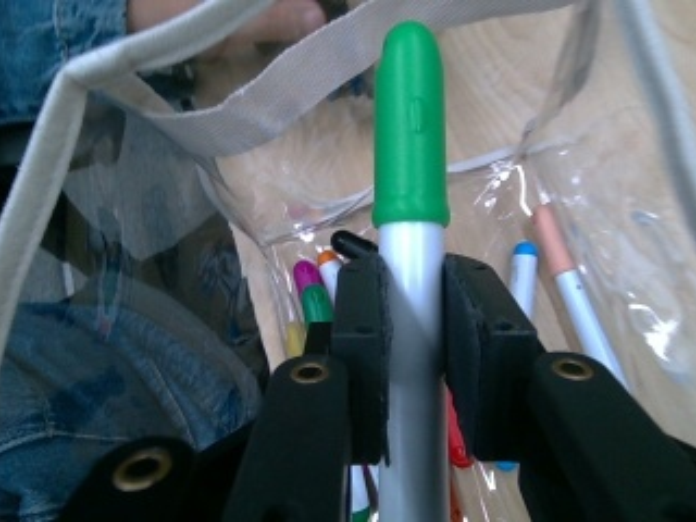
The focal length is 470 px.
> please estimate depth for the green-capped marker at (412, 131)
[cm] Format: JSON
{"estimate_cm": 11.4}
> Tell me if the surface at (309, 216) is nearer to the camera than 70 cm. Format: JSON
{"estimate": true}
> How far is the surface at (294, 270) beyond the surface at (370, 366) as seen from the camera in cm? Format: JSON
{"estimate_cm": 23.9}
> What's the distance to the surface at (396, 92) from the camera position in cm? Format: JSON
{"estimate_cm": 11.8}
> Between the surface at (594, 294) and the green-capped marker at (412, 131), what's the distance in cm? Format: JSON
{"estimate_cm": 22.9}
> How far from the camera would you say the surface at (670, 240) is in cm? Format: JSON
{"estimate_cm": 28.9}
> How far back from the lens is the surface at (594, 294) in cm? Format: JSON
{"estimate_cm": 28.8}
